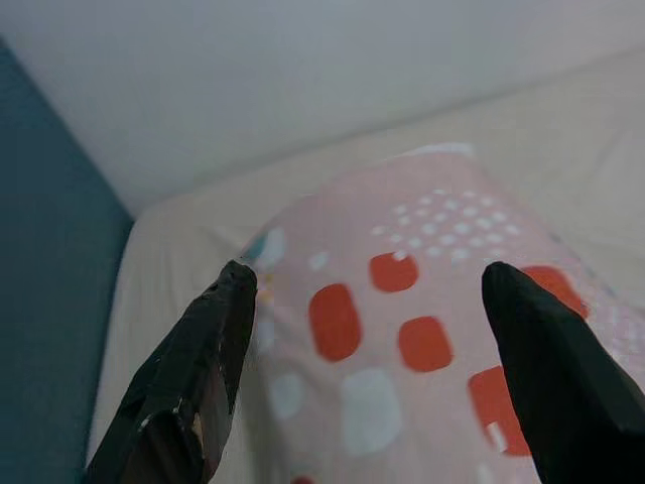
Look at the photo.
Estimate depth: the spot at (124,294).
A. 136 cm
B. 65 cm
B
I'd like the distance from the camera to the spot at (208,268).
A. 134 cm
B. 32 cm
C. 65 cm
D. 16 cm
C
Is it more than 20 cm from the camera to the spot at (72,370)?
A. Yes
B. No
A
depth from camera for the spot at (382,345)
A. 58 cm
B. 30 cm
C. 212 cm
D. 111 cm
B
